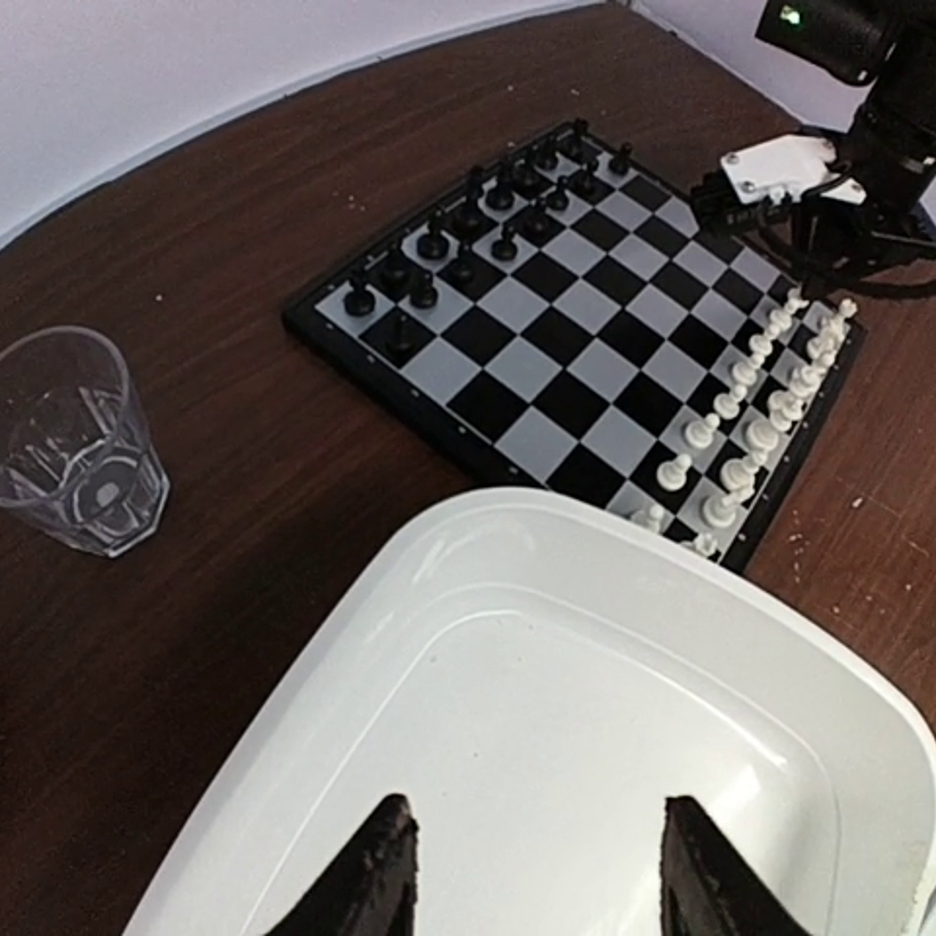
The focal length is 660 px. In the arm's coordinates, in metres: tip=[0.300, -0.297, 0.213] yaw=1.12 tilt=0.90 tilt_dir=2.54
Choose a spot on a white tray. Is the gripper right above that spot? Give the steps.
White tray: at (537, 671)
Spot straight below the gripper: (454, 803)
Gap right in the image ≈ 0.036 m
Gap up in the image ≈ 0.063 m
Image right, in the arm's axes = (cos(yaw), sin(yaw)) = (cos(1.12), sin(1.12)) = (0.436, 0.900)
Image up, in the arm's axes = (-sin(yaw), cos(yaw)) = (-0.900, 0.436)
Move = gap right × image right + gap up × image up = 0.036 × (0.436, 0.900) + 0.063 × (-0.900, 0.436) = (-0.041, 0.060) m
Goal = tip + move = (0.300, -0.297) + (-0.041, 0.060) = (0.259, -0.237) m
Distance to move = √((-0.041)² + 0.060²) = 0.073 m
Lined up (within 0.02 m)? 0.073 ≥ 0.02, so no
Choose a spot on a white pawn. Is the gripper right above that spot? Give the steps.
White pawn: at (669, 476)
Spot straight below the gripper: (454, 803)
Gap right in the image ≈ 0.100 m
Gap up in the image ≈ 0.162 m
Image right, in the arm's axes = (cos(yaw), sin(yaw)) = (cos(1.12), sin(1.12)) = (0.436, 0.900)
Image up, in the arm's axes = (-sin(yaw), cos(yaw)) = (-0.900, 0.436)
Move = gap right × image right + gap up × image up = 0.100 × (0.436, 0.900) + 0.162 × (-0.900, 0.436) = (-0.102, 0.161) m
Goal = tip + move = (0.300, -0.297) + (-0.102, 0.161) = (0.198, -0.136) m
Distance to move = √((-0.102)² + 0.161²) = 0.191 m
Lined up (within 0.02 m)? 0.191 ≥ 0.02, so no
